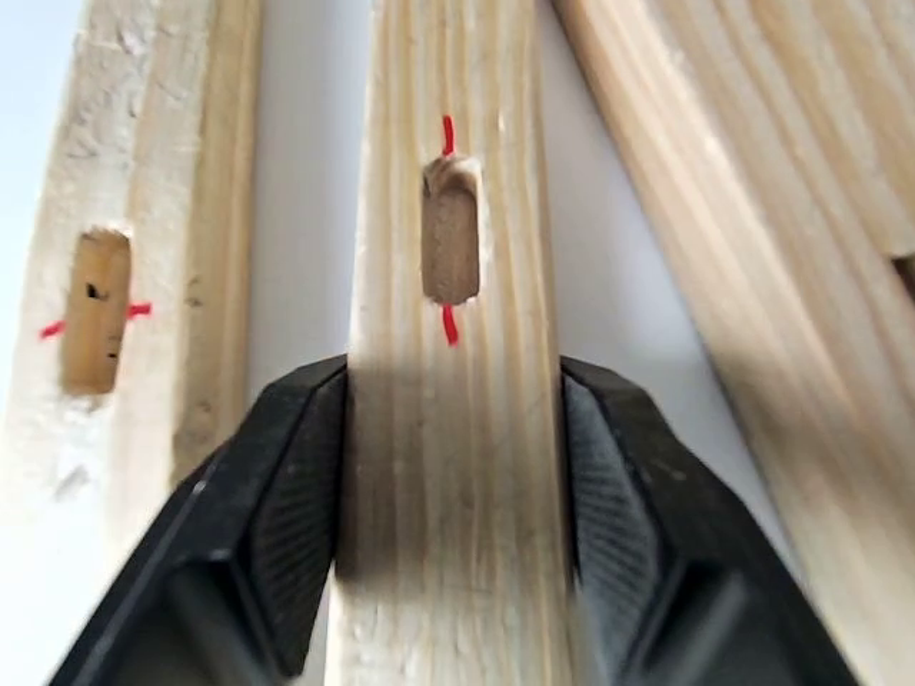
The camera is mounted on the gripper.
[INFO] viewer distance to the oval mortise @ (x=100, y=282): 9.6 cm
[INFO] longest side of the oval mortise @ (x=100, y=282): 3.7 cm
